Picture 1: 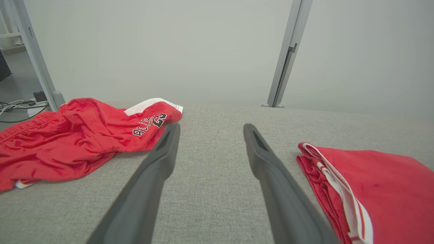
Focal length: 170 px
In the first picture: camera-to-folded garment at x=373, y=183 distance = 0.211 m.
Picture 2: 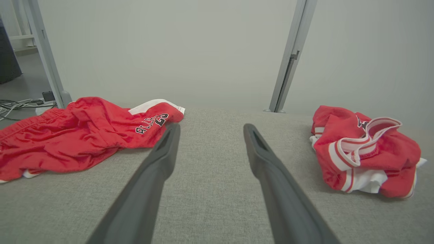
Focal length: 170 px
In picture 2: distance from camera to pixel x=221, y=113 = 0.427 m.
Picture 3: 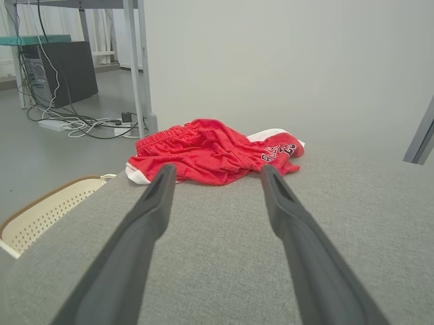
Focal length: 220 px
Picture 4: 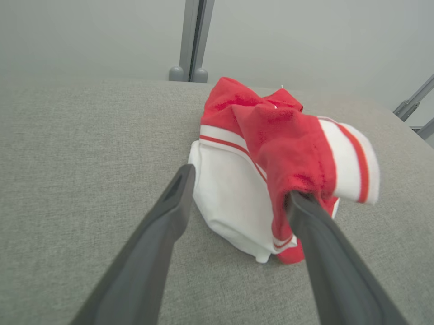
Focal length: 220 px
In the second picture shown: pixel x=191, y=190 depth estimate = 0.219 m.
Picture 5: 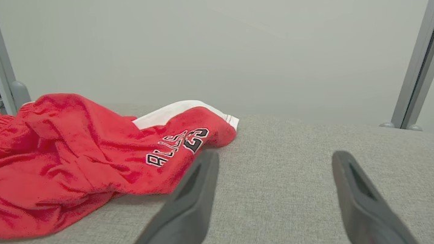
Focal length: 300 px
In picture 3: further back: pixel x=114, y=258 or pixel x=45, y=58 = Pixel x=45, y=58.
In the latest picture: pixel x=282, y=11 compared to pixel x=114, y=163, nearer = Pixel x=114, y=163.
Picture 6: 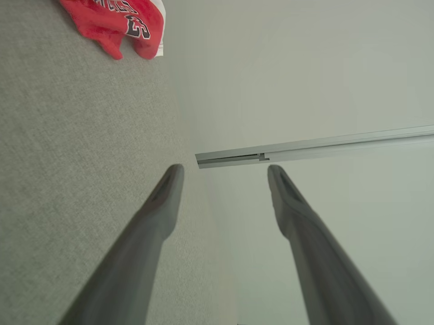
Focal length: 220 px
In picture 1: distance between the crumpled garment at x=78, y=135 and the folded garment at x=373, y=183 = 0.457 m.
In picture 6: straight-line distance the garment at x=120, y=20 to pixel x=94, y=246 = 0.197 m.
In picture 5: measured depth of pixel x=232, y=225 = 0.238 m.
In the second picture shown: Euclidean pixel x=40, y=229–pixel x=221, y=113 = 0.356 m.
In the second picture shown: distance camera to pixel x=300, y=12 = 0.578 m.
